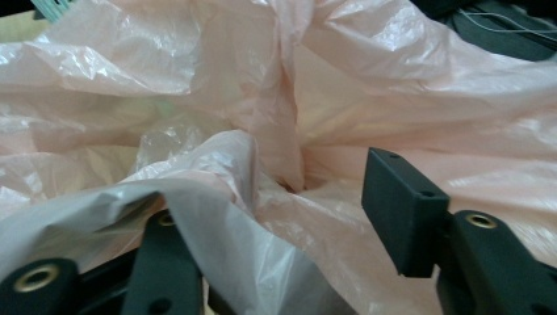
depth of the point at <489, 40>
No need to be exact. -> Its depth is about 157 centimeters.
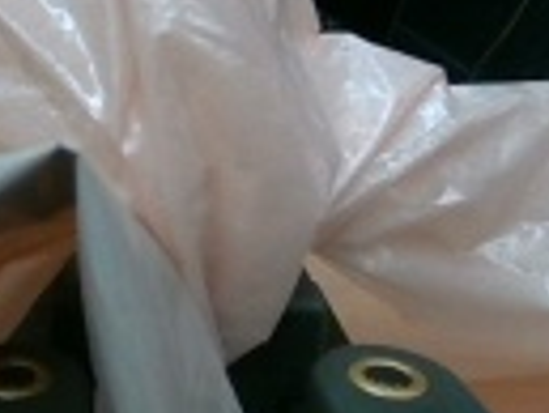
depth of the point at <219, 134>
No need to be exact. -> Its depth is about 9 centimeters.
